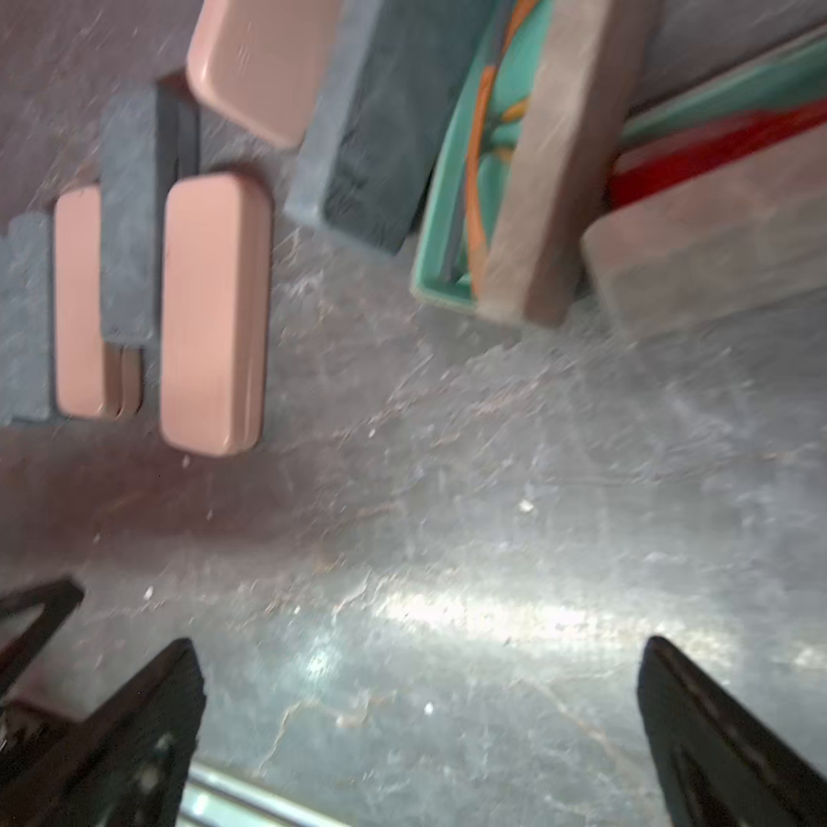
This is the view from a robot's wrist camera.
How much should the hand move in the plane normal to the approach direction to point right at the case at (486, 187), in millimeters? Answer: 31 millimeters to the right, 76 millimeters up
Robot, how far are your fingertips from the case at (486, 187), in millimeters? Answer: Around 196 millimeters
